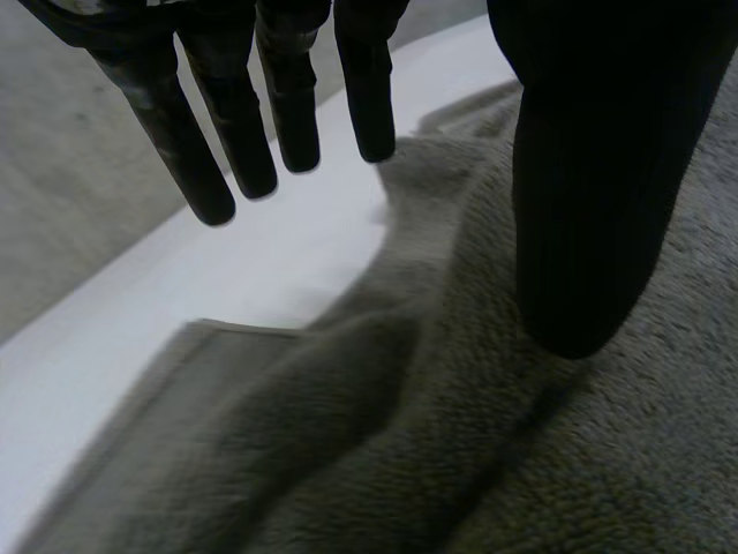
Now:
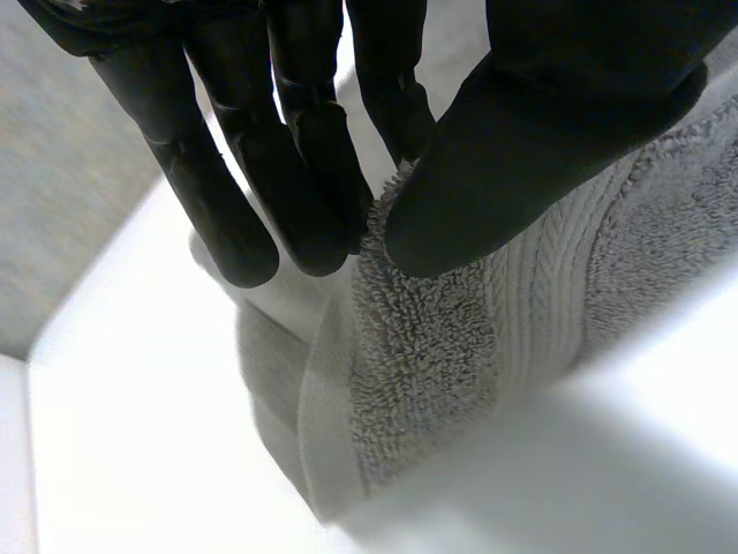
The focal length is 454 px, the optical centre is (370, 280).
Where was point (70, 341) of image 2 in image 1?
out of view
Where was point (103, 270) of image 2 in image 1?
out of view
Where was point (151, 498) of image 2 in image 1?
out of view
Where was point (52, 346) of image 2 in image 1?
out of view
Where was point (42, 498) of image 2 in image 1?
out of view
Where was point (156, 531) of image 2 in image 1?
out of view
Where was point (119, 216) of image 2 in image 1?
out of view
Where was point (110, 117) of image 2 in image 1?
out of view
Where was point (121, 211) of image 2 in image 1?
out of view
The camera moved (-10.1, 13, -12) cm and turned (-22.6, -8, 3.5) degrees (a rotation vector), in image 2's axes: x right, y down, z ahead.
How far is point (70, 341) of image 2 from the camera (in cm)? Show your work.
Match in image 1: out of view, so can't triangulate
Depth ~ 55.0 cm
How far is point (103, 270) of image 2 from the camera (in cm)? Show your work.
Match in image 1: out of view, so can't triangulate
Depth ~ 60.1 cm
